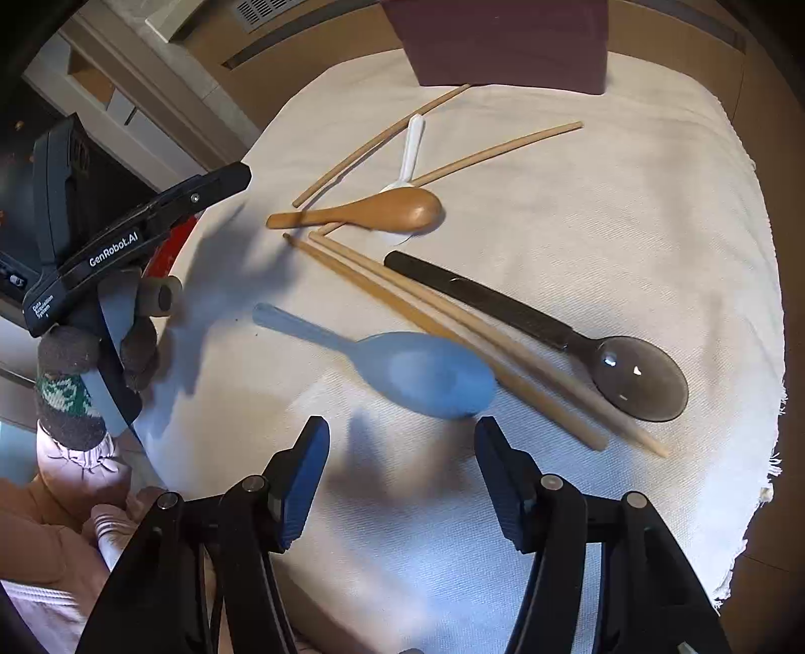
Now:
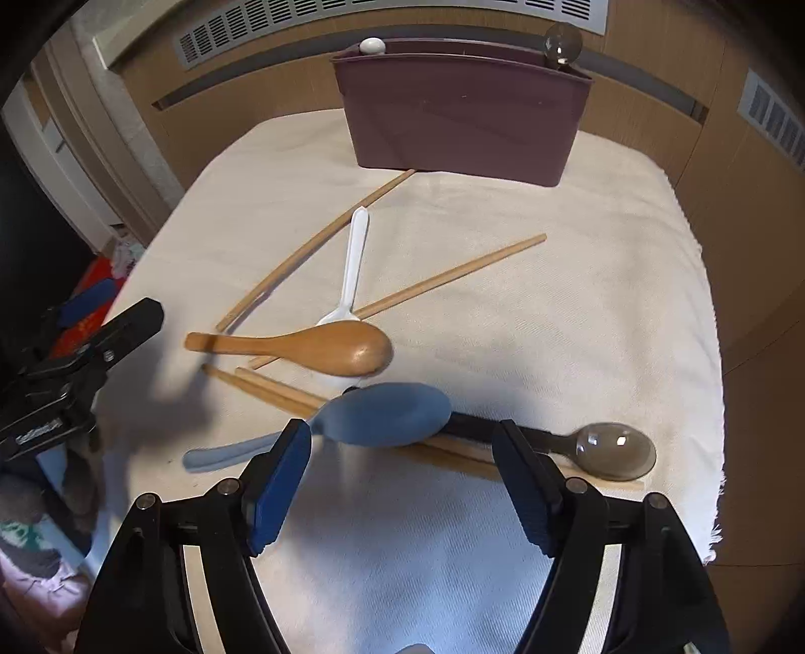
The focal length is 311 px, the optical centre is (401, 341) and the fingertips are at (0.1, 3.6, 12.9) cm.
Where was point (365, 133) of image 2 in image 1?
[421, 58]
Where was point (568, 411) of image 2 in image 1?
[606, 264]
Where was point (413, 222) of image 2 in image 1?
[465, 119]
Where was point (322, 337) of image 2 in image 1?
[382, 201]
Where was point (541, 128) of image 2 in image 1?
[570, 39]
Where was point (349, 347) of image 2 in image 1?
[405, 207]
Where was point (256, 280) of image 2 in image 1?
[328, 169]
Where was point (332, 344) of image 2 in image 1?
[390, 205]
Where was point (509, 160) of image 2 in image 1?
[549, 70]
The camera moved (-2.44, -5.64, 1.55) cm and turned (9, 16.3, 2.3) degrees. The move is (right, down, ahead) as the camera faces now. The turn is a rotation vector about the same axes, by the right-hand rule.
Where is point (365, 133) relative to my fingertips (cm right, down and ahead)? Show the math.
Match in image 1: (421, 58)
Lens distortion: too large to triangulate
Depth by eye ≈ 20.7 cm
Right of the camera ≈ -2.9 cm
Down from the camera ≈ -16.8 cm
From the fingertips = (right, down, depth) − fingertips = (-2.9, -16.8, 20.7) − (0.1, 3.6, 12.9) = (-3.0, -20.4, 7.8) cm
If I closed now, would that point be between the fingertips? no
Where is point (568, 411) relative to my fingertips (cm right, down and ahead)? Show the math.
Match in image 1: (606, 264)
Lens distortion: too large to triangulate
Depth by eye ≈ 14.0 cm
Right of the camera ≈ 8.6 cm
Down from the camera ≈ 3.6 cm
From the fingertips = (right, down, depth) − fingertips = (8.6, 3.6, 14.0) − (0.1, 3.6, 12.9) = (8.5, 0.0, 1.1) cm
If I closed now, would that point be between the fingertips? no
